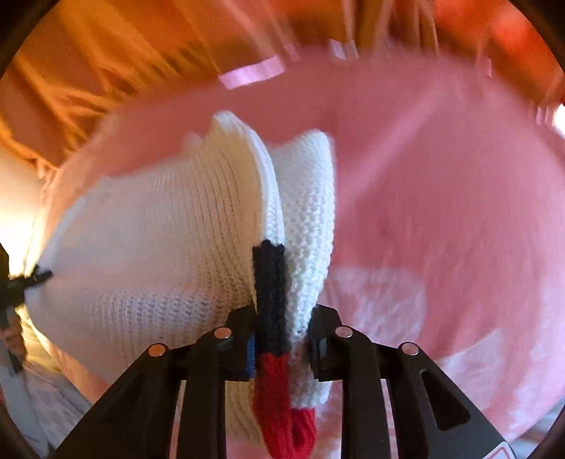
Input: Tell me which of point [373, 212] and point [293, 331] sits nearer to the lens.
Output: Point [293, 331].
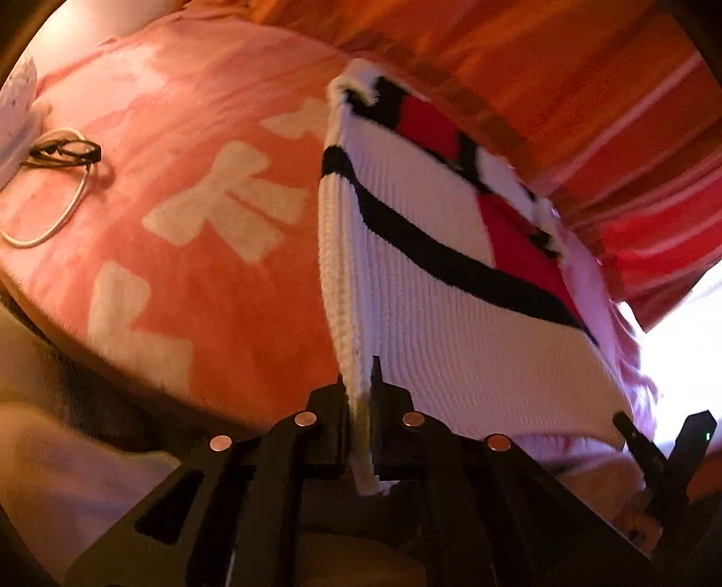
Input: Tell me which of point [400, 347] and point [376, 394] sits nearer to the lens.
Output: Point [376, 394].
